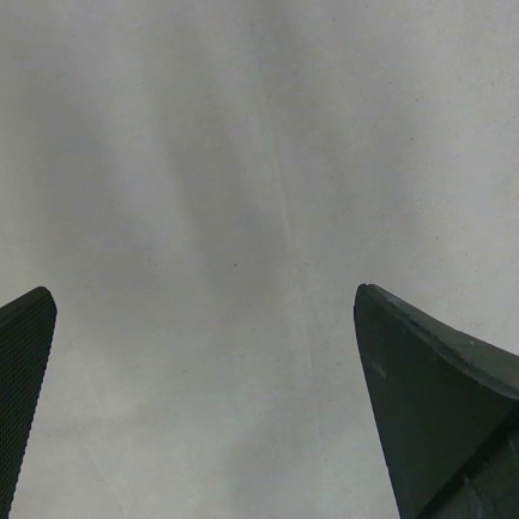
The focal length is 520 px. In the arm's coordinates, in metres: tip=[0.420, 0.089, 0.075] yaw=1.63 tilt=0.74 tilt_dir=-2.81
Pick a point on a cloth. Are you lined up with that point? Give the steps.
Cloth: pixel (193, 132)
Spot straight below the gripper: (237, 258)
Gap right in the image ≈ -0.017 m
Gap up in the image ≈ 0.048 m
Image right, in the arm's axes = (cos(yaw), sin(yaw)) = (cos(1.63), sin(1.63)) = (-0.059, 0.998)
Image up, in the arm's axes = (-sin(yaw), cos(yaw)) = (-0.998, -0.059)
Move = gap right × image right + gap up × image up = -0.017 × (-0.059, 0.998) + 0.048 × (-0.998, -0.059) = (-0.047, -0.020) m
Goal = tip + move = (0.420, 0.089) + (-0.047, -0.020) = (0.373, 0.069) m
Distance to move = √((-0.047)² + (-0.020)²) = 0.051 m
Lined up (within 0.02 m)? 0.051 ≥ 0.02, so no
